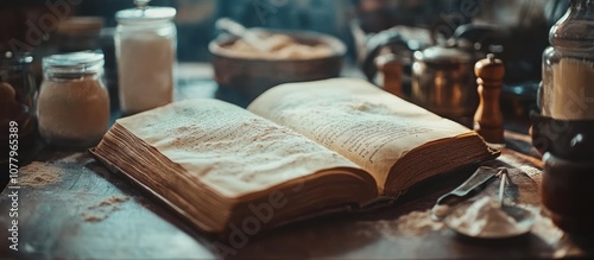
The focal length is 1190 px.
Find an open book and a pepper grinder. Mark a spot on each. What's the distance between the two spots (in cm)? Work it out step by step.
Open book: pixel (288, 153), depth ~ 117.0 cm
Pepper grinder: pixel (490, 100), depth ~ 133.4 cm
Difference across the image ~ 23.2 cm
Depth difference = 133.4 - 117.0 = 16.4 cm
Total distance = sqrt(difference across the image**2 + depth difference**2) = sqrt(23.2**2 + 16.4**2) = 28.4 cm
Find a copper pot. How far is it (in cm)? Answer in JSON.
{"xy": [273, 69], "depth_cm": 150.9}
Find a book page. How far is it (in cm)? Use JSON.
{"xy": [229, 146], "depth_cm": 120.1}
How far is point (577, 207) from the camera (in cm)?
108.1
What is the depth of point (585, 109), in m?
1.26
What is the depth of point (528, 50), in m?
1.49
